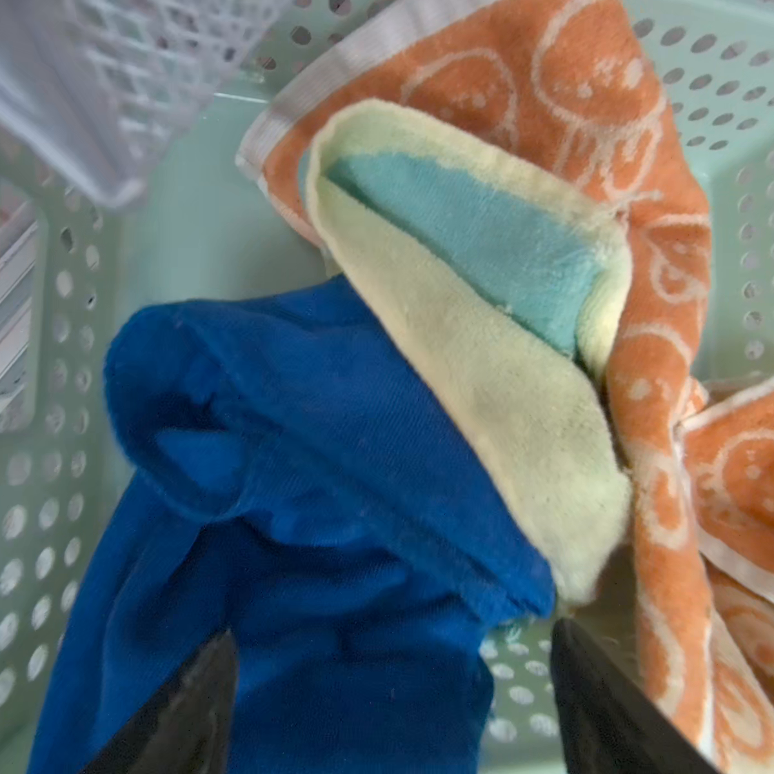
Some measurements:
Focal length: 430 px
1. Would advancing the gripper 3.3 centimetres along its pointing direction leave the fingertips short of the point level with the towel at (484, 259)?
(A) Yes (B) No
(A) Yes
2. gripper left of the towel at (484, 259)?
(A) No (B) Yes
(B) Yes
